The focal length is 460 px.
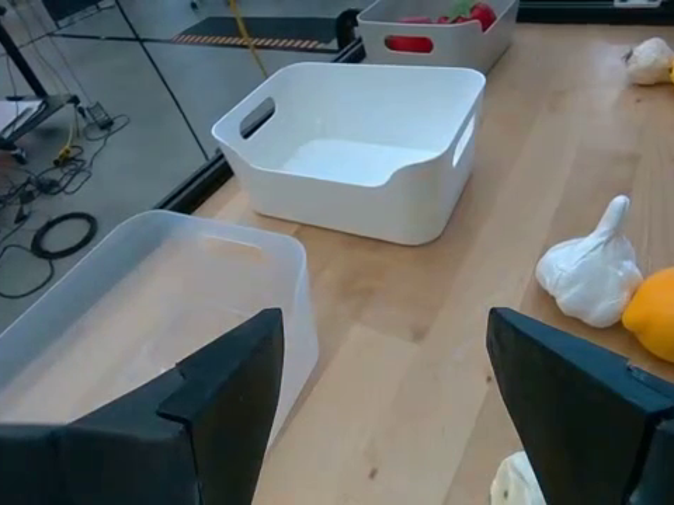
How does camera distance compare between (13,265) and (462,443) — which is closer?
(462,443)

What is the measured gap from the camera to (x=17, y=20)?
366.8 centimetres

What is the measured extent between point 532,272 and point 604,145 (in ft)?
0.563

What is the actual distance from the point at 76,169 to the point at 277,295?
8.087ft

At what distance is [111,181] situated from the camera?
7.209ft

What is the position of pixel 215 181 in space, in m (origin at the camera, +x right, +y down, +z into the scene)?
(-0.120, -0.070, 0.453)

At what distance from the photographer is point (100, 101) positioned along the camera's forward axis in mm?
2933

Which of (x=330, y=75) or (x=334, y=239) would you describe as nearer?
(x=334, y=239)

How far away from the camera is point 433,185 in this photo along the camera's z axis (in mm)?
307

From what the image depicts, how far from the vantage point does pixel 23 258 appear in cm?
186.6

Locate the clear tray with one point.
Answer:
[131,323]

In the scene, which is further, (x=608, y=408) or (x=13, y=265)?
(x=13, y=265)

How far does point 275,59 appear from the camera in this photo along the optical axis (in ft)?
9.627

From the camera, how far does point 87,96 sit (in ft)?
9.977

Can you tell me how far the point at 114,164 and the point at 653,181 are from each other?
2.422 meters

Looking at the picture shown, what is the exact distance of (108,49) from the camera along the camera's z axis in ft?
12.127

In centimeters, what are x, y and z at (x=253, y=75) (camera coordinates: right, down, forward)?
(-51.8, -110.2, 283.5)

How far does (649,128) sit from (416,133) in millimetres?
207
